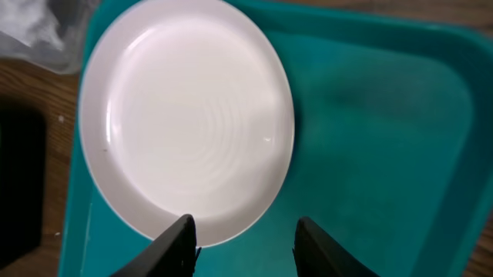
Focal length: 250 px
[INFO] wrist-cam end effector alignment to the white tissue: Left 190 millimeters / up 74 millimeters
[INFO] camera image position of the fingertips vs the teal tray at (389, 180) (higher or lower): Lower
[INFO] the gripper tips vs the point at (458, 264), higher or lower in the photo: Higher
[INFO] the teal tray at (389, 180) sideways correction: Right 92 millimeters
